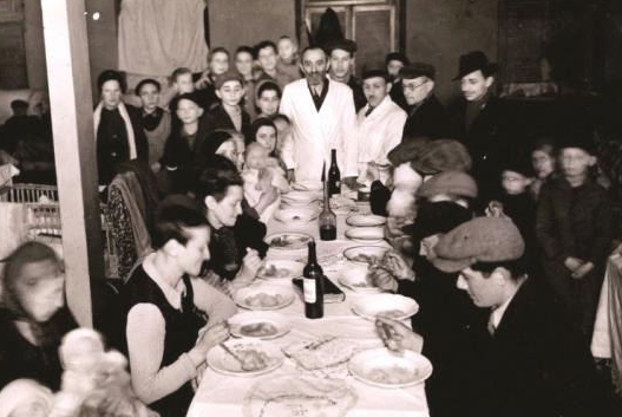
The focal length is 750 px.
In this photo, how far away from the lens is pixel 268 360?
106 inches

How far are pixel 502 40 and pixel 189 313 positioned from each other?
8262 millimetres

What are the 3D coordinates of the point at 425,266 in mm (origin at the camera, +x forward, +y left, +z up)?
(3679, -562, -284)

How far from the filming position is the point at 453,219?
11.5ft

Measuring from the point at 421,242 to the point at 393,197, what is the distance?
0.69 meters

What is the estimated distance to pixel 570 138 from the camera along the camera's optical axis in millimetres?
4354

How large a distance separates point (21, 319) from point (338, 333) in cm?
118

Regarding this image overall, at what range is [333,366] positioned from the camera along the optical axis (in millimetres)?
2664

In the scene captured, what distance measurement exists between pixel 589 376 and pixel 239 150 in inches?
128

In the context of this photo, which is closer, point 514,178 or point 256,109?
point 514,178

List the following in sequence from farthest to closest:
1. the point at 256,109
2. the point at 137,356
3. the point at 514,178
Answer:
the point at 256,109 > the point at 514,178 > the point at 137,356

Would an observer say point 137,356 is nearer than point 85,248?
Yes

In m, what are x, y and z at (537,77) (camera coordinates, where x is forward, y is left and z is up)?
(10.43, -3.13, 1.81)

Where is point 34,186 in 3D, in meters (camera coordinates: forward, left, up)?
(4.91, 1.81, 0.15)

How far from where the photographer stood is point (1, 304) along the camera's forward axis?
253 cm

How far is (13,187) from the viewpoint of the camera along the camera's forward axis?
191 inches

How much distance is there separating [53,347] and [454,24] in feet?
28.5

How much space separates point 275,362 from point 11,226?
2.75m

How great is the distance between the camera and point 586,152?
437cm

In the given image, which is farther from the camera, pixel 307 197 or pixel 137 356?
pixel 307 197

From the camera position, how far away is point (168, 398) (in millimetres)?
2959

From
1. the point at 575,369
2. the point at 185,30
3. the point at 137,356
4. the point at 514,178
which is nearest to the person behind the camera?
the point at 575,369

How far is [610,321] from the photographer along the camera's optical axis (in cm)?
442
